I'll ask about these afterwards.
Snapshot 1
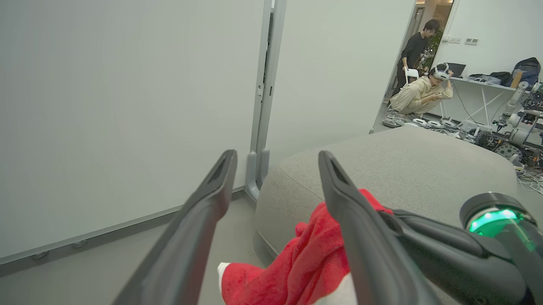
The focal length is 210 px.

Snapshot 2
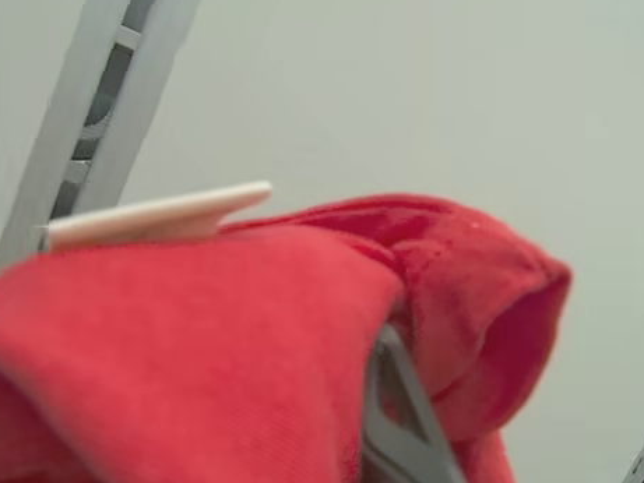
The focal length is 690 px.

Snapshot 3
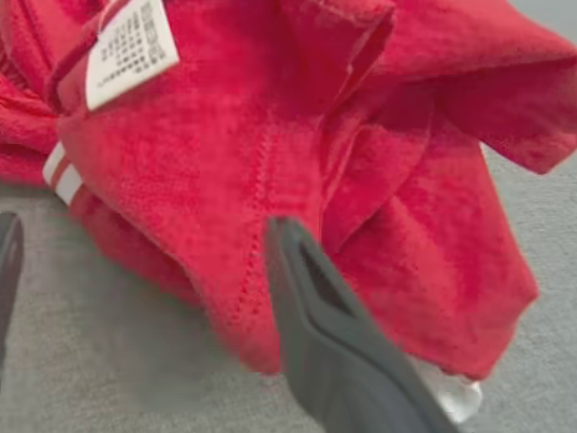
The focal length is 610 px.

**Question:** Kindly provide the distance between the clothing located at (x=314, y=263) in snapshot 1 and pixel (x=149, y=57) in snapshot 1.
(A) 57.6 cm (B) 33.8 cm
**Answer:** (A)

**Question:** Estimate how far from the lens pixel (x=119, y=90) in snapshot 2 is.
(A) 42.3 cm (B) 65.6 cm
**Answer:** (B)

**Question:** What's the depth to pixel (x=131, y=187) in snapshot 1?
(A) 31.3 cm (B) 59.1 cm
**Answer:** (B)

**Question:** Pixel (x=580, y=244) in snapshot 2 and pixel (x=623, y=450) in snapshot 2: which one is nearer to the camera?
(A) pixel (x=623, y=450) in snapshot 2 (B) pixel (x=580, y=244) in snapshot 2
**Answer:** (B)

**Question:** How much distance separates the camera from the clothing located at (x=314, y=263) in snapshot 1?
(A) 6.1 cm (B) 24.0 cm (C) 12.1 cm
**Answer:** (C)

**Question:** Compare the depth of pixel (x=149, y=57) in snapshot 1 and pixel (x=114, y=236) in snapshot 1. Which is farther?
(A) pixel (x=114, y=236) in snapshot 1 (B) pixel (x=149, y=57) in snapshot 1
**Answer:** (A)

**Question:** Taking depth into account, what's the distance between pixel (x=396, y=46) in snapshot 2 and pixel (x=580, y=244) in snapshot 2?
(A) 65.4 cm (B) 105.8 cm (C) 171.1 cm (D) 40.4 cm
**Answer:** (D)

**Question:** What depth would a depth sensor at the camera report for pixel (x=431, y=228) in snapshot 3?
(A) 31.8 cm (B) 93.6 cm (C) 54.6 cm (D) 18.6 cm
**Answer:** (D)

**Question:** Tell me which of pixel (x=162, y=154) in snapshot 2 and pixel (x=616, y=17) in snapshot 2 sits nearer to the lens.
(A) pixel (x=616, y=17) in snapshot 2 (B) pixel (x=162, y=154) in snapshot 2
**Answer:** (B)

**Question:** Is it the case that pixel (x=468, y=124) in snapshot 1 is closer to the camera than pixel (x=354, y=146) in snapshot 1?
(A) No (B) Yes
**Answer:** (A)

